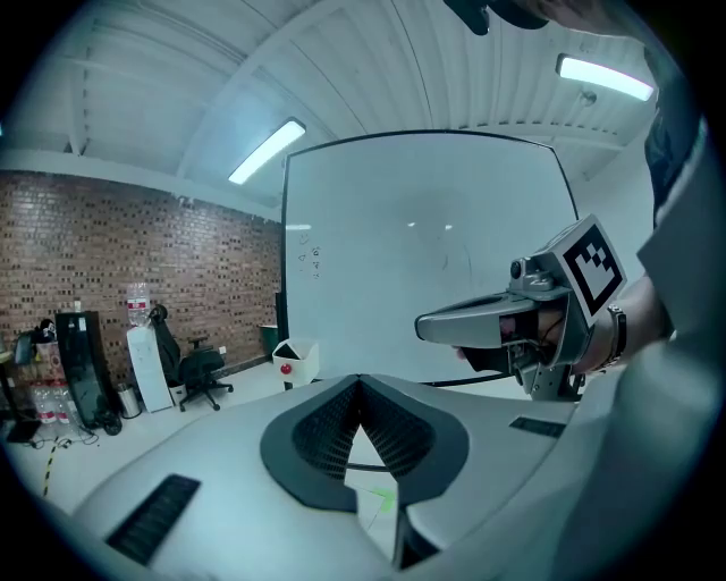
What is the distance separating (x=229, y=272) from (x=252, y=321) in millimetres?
827

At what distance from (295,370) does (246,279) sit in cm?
253.6

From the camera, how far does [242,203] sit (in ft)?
7.54

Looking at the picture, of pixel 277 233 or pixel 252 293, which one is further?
pixel 277 233

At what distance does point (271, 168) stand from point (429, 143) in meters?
2.50

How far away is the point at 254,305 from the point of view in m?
2.48

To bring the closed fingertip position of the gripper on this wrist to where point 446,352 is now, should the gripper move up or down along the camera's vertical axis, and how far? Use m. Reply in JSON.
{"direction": "down", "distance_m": 0.142}

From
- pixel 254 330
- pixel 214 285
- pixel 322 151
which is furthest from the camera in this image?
pixel 254 330

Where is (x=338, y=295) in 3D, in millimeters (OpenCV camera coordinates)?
(-70, 24, 534)

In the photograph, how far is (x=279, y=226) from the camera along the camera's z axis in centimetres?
303.2

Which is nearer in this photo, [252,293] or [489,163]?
[489,163]

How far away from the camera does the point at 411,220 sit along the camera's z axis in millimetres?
494

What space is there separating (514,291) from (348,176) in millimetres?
592

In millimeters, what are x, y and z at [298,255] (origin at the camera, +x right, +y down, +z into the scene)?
(-212, -111, 562)

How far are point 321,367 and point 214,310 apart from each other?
2298 mm

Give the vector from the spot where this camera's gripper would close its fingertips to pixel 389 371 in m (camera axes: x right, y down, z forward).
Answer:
(0.082, 0.209, 0.391)

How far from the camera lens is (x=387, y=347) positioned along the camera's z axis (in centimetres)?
50.5

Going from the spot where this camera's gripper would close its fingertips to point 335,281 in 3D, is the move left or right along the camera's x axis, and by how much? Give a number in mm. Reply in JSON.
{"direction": "left", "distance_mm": 89}

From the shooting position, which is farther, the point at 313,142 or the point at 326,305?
the point at 313,142

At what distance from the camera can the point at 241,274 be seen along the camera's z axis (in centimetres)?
231.0

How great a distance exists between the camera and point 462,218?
46.5 cm

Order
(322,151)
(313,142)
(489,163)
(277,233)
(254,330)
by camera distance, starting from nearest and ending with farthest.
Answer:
(489,163), (322,151), (313,142), (254,330), (277,233)

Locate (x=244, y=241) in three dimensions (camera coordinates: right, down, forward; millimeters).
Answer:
(-1853, -750, 2371)

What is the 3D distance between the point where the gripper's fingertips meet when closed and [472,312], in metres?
0.08

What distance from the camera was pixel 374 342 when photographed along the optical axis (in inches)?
20.15

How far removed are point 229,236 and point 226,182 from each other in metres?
0.90

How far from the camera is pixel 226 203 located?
2.05 meters
